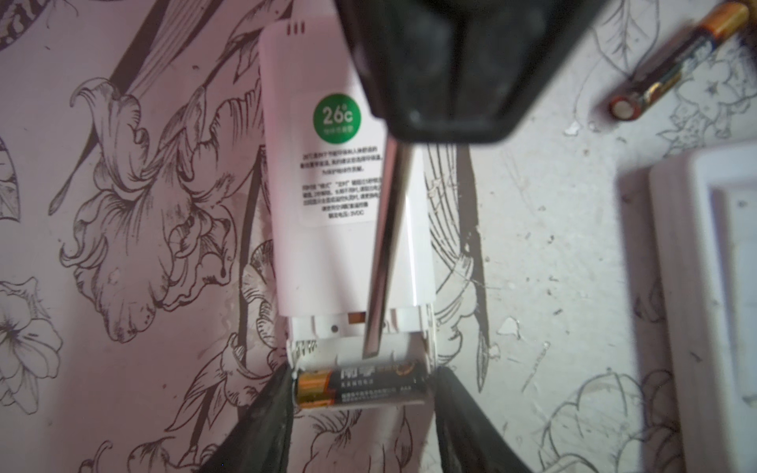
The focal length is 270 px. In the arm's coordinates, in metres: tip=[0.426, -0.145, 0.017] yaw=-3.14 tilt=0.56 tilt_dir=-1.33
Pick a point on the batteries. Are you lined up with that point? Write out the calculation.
Batteries: pixel (360, 386)
Where the gripper would land: (361, 384)
Error right in the image ≈ 0.000 m
Error up in the image ≈ 0.002 m
Image right, in the arm's axes = (cos(yaw), sin(yaw)) = (cos(-3.14), sin(-3.14)) = (-1.000, -0.002)
Image up, in the arm's axes = (-sin(yaw), cos(yaw)) = (0.002, -1.000)
Move = error right · image right + error up · image up = 0.000 · (-1.000, -0.002) + 0.002 · (0.002, -1.000) = (0.000, -0.002) m
New position = tip + move = (0.426, -0.145) + (0.000, -0.002) = (0.426, -0.147) m
Length of the move = √(0.000² + (-0.002)²) = 0.002 m
Lined up (within 0.02 m)? 0.002 < 0.02, so yes
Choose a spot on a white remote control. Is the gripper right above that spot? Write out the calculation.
White remote control: pixel (344, 229)
Where the gripper would land: (361, 384)
Error right in the image ≈ -0.004 m
Error up in the image ≈ 0.051 m
Image right, in the arm's axes = (cos(yaw), sin(yaw)) = (cos(-3.14), sin(-3.14)) = (-1.000, -0.002)
Image up, in the arm's axes = (-sin(yaw), cos(yaw)) = (0.002, -1.000)
Move = error right · image right + error up · image up = -0.004 · (-1.000, -0.002) + 0.051 · (0.002, -1.000) = (0.004, -0.051) m
New position = tip + move = (0.426, -0.145) + (0.004, -0.051) = (0.430, -0.196) m
Length of the move = √(0.004² + (-0.051)²) = 0.051 m
Lined up (within 0.02 m)? 0.051 ≥ 0.02, so no
